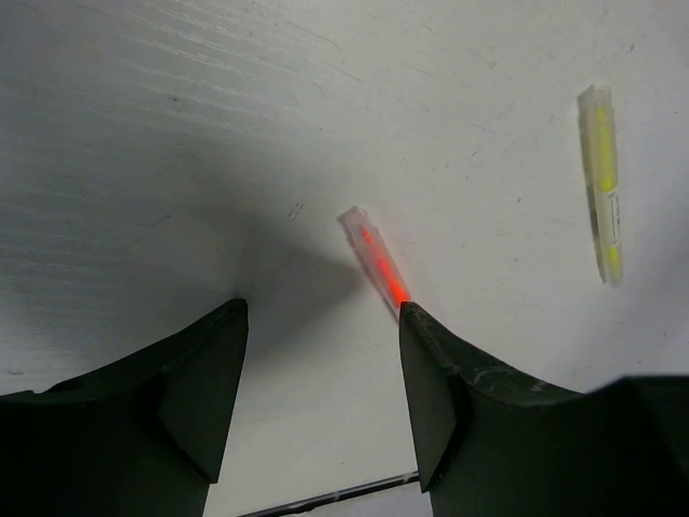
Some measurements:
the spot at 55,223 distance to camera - 10.7 centimeters.
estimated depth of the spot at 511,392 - 6.9 centimeters.
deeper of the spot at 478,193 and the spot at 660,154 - The spot at 660,154.
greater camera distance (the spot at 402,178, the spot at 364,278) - The spot at 364,278.
